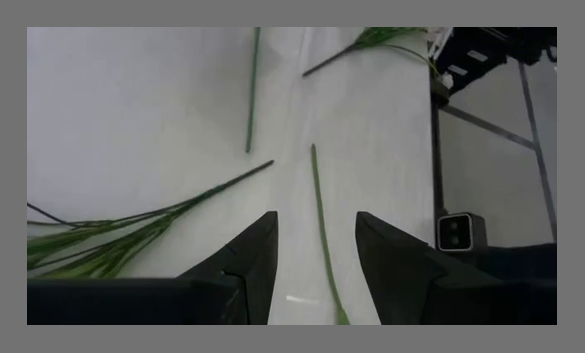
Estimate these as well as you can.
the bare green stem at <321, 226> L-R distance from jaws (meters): right 0.02
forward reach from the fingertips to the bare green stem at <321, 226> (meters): 0.16
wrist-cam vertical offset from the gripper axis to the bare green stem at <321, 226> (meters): down 0.10
